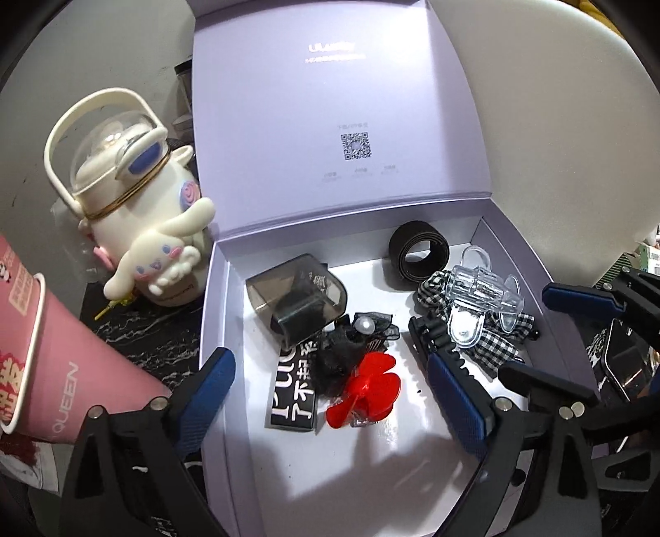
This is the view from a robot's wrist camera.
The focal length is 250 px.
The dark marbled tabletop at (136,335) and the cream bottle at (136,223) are 13.3 cm apart.
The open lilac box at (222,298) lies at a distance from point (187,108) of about 31.4 cm.
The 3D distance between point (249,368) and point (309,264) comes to 8.5 cm.
